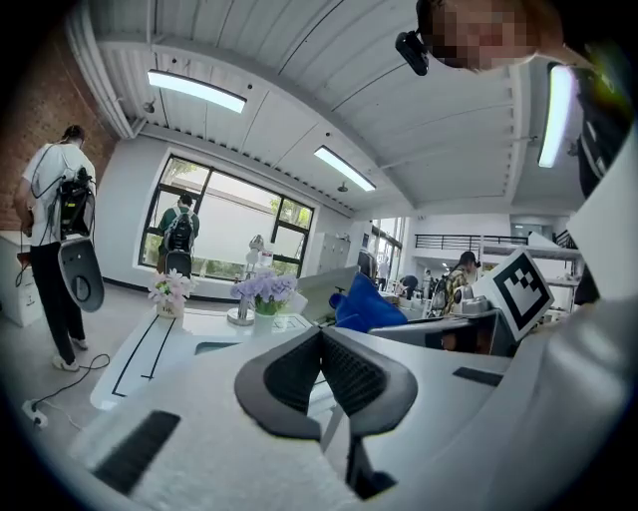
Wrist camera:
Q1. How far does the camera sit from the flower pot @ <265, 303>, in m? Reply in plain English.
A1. The camera is 0.3m from the flower pot @ <265, 303>.

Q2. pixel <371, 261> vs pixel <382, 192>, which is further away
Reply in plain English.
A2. That's pixel <371, 261>.

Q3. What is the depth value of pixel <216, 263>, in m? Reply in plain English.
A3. I'd estimate 2.7m.

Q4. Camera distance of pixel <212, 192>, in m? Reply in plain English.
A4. Pixel <212, 192> sits about 2.5m away.

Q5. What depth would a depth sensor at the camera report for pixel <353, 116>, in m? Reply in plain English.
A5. Estimated at 1.4m.

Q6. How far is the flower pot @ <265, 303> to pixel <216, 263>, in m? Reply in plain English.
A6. About 3.1m.

